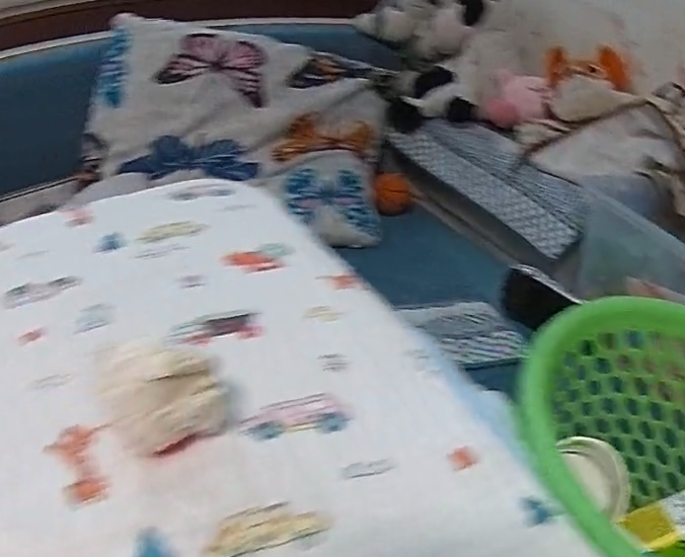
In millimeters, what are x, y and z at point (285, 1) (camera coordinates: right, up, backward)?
(-165, 740, -1488)

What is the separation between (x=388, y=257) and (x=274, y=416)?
817 millimetres

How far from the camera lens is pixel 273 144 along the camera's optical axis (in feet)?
3.740

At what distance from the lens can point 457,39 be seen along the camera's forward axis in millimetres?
1220

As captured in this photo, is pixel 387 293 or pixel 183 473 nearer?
pixel 183 473

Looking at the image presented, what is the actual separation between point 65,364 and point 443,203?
1007 mm

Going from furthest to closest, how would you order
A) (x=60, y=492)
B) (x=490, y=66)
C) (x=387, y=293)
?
(x=490, y=66) > (x=387, y=293) > (x=60, y=492)

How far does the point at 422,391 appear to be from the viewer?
0.309 meters

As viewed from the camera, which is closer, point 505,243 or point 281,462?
point 281,462

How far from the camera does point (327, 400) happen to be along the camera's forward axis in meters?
0.300

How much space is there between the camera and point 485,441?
275mm

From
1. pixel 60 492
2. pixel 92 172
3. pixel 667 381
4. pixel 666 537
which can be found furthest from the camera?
pixel 92 172

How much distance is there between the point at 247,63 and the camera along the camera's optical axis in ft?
3.685

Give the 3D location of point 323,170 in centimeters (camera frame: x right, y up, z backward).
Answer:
(-3.9, 20.7, -114.7)

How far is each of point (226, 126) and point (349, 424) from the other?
92.1 cm

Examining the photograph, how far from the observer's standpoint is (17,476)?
0.802 ft

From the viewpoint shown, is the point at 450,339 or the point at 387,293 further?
the point at 387,293

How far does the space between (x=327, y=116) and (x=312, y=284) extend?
0.869 m

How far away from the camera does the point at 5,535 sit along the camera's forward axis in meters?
0.215

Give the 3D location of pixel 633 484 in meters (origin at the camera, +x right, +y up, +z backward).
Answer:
(0.245, -0.165, -0.448)

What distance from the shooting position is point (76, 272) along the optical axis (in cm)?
40.1

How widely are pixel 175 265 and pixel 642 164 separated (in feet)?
2.620

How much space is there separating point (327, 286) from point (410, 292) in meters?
0.609
